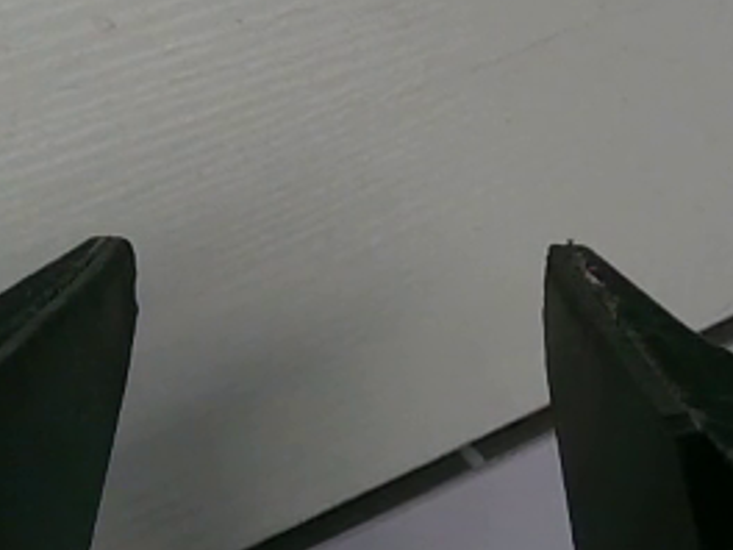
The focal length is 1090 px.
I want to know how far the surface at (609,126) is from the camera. ~28.3 cm
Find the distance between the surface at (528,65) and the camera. ~27.2 cm
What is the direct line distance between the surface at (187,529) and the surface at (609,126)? ~14.7 cm
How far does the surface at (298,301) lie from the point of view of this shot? ~26.8 cm
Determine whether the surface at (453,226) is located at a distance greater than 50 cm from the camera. no
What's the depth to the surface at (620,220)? ~29.1 cm
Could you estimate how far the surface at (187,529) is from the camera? ~27.4 cm
